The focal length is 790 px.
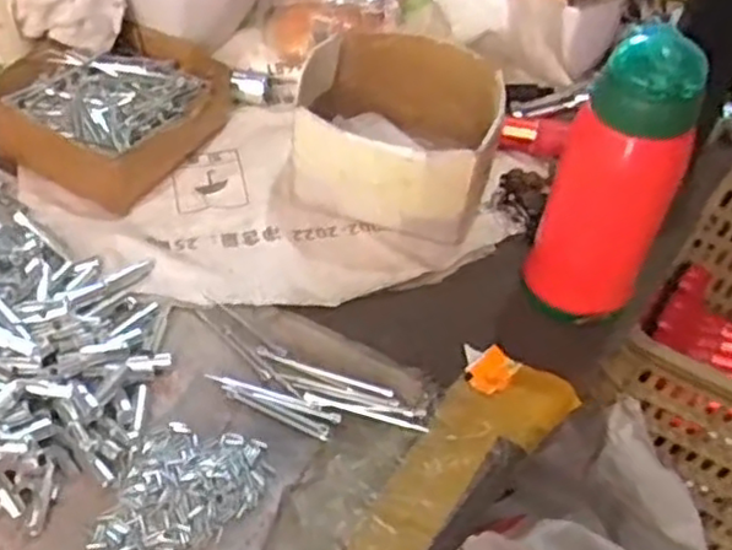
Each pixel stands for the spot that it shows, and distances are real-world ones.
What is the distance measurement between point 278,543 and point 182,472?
0.258 ft

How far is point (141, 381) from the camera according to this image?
0.540m

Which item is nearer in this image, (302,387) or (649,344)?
(302,387)

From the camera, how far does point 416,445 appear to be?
0.542 meters

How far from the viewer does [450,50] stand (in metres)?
0.726

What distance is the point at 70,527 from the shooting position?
0.468m

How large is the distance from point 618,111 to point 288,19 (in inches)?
15.12

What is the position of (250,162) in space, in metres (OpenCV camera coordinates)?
(-0.107, -0.099, 0.730)

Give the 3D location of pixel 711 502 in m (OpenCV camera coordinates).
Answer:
(0.486, 0.326, 1.137)

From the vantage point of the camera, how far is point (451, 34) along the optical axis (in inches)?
31.77

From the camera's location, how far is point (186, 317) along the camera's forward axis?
0.601 meters

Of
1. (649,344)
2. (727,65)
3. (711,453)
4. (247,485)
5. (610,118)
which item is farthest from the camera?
(711,453)

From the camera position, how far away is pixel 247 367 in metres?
0.573

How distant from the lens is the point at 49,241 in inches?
24.63

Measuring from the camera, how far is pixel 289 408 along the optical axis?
1.804ft

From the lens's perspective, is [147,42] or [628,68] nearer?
[628,68]

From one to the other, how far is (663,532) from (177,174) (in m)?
0.592

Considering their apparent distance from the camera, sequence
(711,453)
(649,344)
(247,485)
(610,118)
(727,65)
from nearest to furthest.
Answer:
(247,485)
(610,118)
(727,65)
(649,344)
(711,453)

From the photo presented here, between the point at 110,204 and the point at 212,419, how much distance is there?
229 mm

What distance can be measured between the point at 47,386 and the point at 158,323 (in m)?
0.115

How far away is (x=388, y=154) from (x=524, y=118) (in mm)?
214

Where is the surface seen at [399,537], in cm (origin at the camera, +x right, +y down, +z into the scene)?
(2.0, 16.6, 48.5)

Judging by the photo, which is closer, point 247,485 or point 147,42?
point 247,485
